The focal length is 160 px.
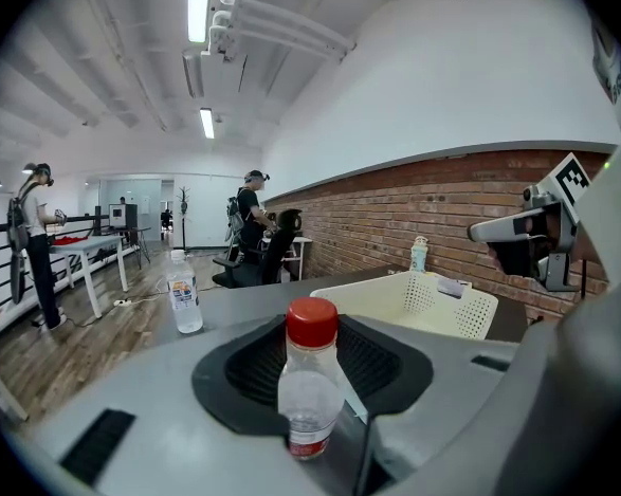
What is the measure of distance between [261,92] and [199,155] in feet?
8.833

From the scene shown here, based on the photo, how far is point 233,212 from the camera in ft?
5.684

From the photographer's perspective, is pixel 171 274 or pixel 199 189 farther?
pixel 199 189

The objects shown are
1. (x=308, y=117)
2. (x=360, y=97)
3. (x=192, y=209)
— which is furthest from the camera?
(x=192, y=209)

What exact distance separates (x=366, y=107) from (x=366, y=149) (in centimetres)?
37.1

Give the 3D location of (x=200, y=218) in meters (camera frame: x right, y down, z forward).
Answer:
(-3.012, -0.782, 3.822)

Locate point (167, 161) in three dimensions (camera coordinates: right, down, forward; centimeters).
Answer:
(-383.0, -226.8, 305.8)

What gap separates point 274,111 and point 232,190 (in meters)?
2.463

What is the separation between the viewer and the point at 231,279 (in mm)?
1240

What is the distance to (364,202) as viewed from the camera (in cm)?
125.3

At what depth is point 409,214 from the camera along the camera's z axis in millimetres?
916

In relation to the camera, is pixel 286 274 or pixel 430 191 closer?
pixel 430 191

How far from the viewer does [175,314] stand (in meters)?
0.289

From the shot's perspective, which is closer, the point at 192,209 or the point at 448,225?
the point at 448,225

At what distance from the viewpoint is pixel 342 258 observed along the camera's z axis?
1540mm

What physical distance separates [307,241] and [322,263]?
36.1 centimetres

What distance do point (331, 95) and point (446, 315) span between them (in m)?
2.036

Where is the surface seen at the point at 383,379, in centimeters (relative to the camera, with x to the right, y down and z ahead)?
(3.3, 6.0, 5.8)

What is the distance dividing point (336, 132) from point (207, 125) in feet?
9.462

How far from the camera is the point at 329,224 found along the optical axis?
67.35 inches

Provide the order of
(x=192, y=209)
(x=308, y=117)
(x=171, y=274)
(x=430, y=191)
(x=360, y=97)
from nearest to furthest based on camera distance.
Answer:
(x=171, y=274)
(x=430, y=191)
(x=360, y=97)
(x=308, y=117)
(x=192, y=209)

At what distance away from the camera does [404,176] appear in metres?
0.913

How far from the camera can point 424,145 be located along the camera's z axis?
653 mm
